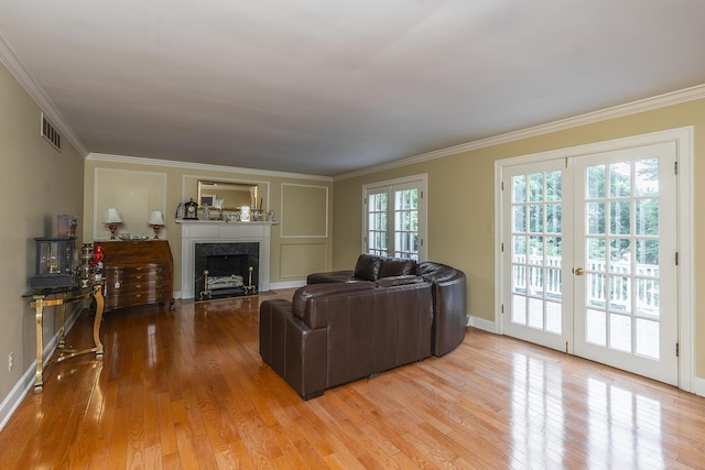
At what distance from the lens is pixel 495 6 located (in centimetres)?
164

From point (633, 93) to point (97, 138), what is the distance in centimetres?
562

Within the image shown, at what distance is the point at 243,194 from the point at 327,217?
183 cm

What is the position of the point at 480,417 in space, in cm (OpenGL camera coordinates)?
(87, -124, -227)

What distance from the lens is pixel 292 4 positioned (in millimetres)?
1640

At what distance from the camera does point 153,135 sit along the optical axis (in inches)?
160

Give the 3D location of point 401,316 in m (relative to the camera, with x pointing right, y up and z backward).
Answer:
(0.44, -0.73, -3.00)

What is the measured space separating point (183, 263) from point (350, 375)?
4.26 meters

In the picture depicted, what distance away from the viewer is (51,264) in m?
2.78

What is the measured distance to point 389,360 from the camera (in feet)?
9.61

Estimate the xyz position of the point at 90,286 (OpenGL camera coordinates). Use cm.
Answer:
(-244, -48, -312)

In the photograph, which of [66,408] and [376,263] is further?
[376,263]

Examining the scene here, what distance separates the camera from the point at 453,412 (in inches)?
92.3

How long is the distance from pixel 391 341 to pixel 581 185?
241 centimetres

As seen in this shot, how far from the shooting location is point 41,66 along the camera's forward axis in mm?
2305

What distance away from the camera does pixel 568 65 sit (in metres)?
2.23

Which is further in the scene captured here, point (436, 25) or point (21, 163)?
point (21, 163)

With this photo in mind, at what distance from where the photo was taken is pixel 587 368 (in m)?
3.10

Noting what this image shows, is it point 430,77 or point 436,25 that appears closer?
point 436,25

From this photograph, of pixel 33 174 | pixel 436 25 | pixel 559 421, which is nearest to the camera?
pixel 436 25

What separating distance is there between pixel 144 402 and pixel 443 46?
10.3 feet

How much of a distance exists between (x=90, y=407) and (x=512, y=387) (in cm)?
315

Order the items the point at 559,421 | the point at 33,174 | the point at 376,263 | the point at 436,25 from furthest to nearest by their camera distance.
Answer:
the point at 376,263 > the point at 33,174 > the point at 559,421 > the point at 436,25
